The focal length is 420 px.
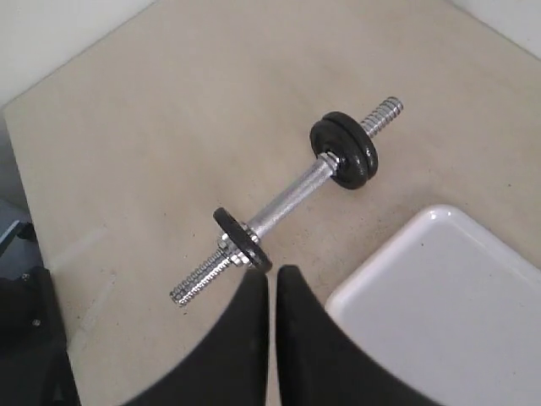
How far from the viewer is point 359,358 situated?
0.071 meters

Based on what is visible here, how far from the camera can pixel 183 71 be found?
0.719 m

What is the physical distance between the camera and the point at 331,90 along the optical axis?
614mm

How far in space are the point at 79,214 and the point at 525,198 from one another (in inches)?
23.43

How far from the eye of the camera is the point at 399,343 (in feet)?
1.434

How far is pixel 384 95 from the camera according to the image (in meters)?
0.585

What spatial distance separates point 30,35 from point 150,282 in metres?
0.509

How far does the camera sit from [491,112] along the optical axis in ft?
1.738

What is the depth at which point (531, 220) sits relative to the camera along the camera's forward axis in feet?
1.507

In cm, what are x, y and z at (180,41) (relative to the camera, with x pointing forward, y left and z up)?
(75.7, 16.0, 25.8)

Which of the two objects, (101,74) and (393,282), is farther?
(101,74)

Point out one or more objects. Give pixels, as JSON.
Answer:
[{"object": "discs", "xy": [345, 150]}, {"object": "bar", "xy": [287, 200]}]

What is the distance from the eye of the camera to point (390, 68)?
60.3 centimetres

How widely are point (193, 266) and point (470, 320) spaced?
1.064 ft

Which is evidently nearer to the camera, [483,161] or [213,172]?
[483,161]

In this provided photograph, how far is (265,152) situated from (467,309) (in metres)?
0.317

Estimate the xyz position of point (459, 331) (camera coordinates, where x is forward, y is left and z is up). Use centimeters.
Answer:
(42.8, -19.4, -15.0)

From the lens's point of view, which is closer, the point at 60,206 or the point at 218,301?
the point at 218,301
